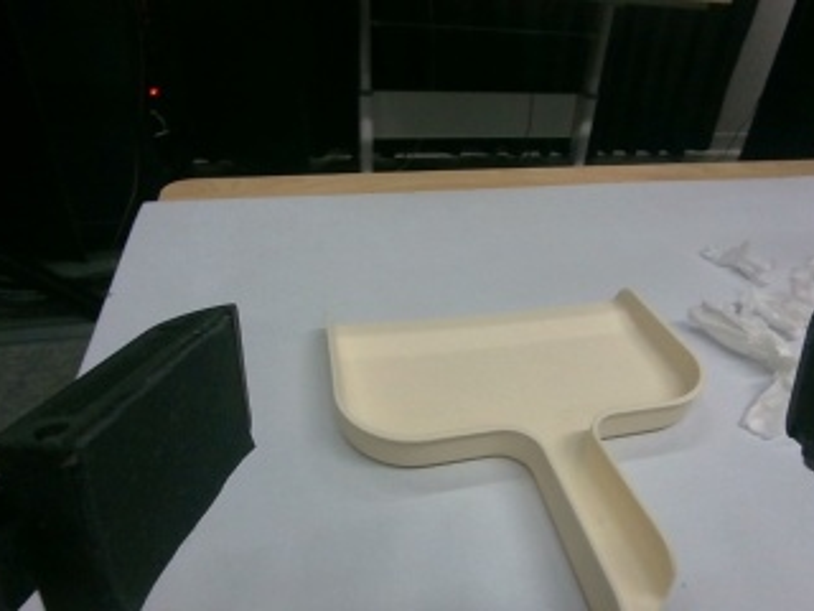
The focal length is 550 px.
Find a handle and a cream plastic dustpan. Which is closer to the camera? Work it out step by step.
Handle: pixel (629, 530), depth: about 19.8 cm
Cream plastic dustpan: pixel (522, 385), depth: about 26.8 cm
Depths: 19.8 < 26.8
Closer to the camera: handle
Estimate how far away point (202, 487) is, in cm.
7.8
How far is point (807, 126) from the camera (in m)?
1.35
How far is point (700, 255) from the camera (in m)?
0.41
